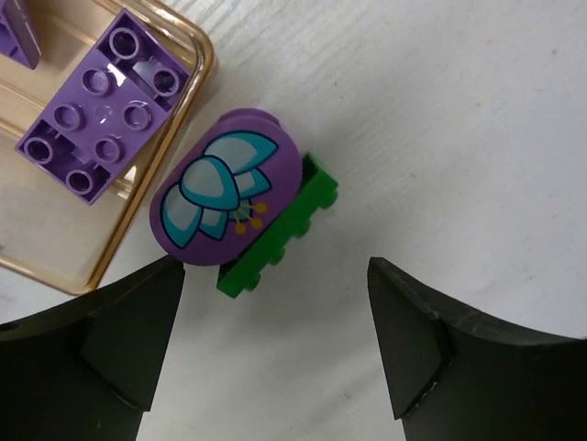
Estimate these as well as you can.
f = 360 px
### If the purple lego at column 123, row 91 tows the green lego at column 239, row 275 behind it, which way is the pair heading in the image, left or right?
left

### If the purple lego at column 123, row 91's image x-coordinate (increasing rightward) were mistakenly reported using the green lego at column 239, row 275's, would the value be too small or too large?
too large

